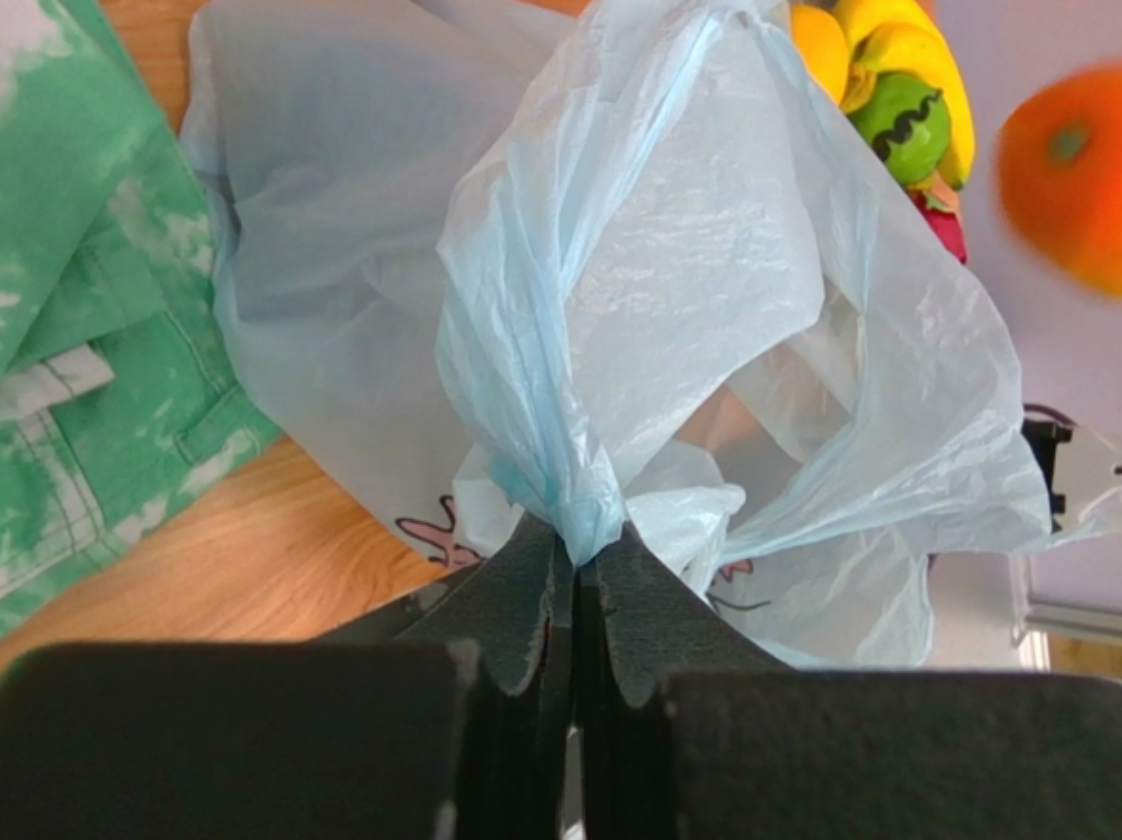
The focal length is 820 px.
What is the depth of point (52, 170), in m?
0.24
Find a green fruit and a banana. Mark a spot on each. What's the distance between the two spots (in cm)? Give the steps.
Green fruit: at (906, 126), depth ~ 55.5 cm
Banana: at (906, 50), depth ~ 57.1 cm
Difference across the image ~ 5.9 cm
Depth difference = 57.1 - 55.5 = 1.6 cm
Straight-line distance = sqrt(difference across the image**2 + depth difference**2) = sqrt(5.9**2 + 1.6**2) = 6.1 cm
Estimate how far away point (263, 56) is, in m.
0.28
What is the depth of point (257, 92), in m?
0.28
